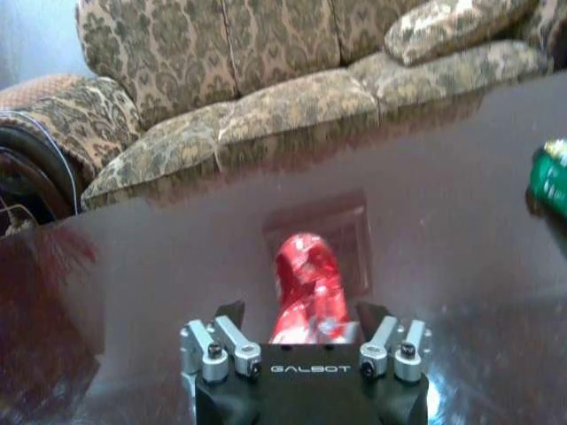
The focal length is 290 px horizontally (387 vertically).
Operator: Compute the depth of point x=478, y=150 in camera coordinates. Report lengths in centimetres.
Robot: 43.2 cm
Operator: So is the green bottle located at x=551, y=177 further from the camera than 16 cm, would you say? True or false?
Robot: True
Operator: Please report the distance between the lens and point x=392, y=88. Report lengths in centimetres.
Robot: 95.9 cm
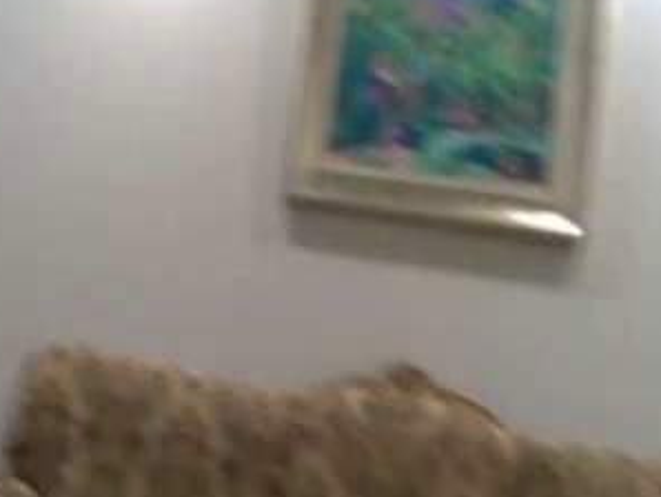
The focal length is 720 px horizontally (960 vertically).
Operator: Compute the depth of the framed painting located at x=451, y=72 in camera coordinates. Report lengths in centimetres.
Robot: 218.4 cm
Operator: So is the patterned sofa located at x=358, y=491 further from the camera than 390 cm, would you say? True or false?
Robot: False
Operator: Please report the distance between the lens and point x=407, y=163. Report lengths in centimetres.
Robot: 216.0 cm
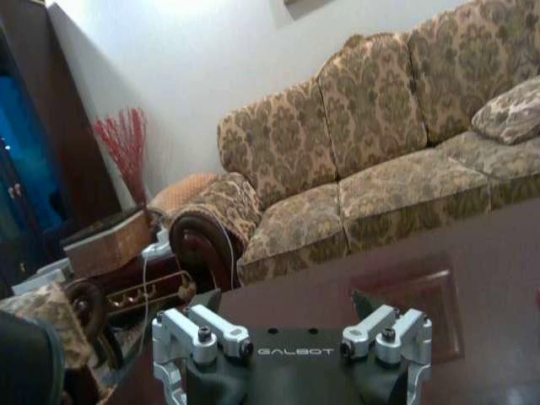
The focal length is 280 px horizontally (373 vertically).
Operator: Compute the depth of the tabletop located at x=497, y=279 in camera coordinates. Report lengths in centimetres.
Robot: 53.8 cm
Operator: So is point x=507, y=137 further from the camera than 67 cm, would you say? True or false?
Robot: True
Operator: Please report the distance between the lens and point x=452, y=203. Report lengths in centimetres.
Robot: 106.6 cm
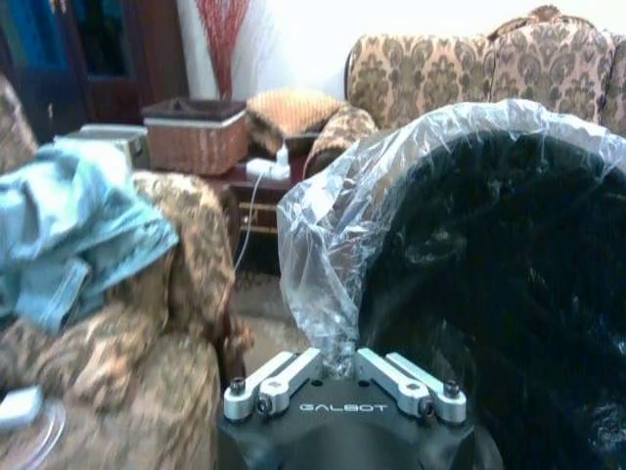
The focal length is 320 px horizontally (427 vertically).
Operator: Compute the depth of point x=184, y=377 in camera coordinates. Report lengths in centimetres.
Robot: 74.5 cm
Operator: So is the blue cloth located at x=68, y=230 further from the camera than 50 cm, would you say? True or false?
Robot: True
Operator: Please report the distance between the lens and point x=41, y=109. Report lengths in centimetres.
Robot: 203.4 cm
